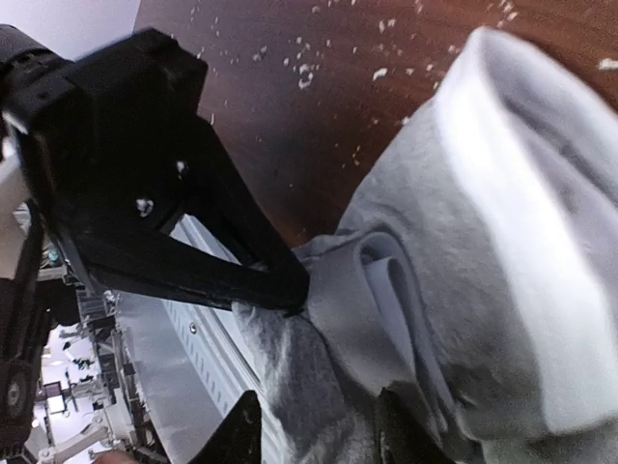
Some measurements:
**Question:** Calculate the gripper-frame translation, excluding approach, that aligns the gripper with the grey cloth near column 494, row 188. [meters]
**Answer:** 0.045 metres right, 0.067 metres up

**Question:** Forward distance along the tool axis, fingertips to the grey cloth near column 494, row 188 (meters)?
**Answer:** 0.010 metres

